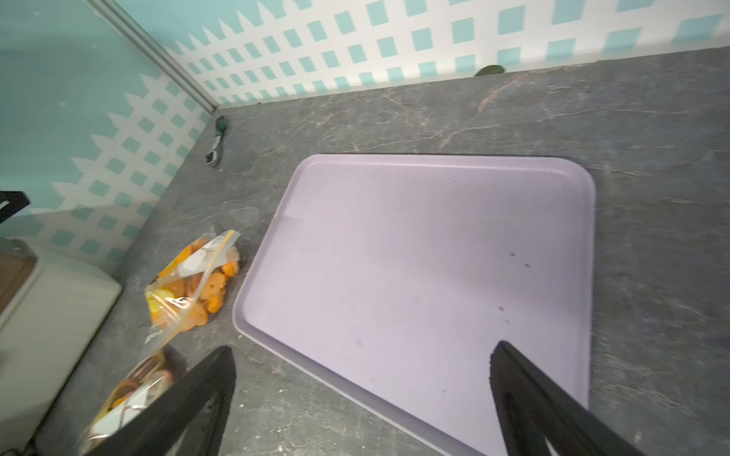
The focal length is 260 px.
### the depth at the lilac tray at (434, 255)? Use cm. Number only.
28.5

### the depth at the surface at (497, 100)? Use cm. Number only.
34.1

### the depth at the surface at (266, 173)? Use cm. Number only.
49.0

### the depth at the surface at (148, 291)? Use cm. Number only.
36.4

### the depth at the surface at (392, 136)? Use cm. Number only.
39.4

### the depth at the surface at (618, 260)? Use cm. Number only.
21.9

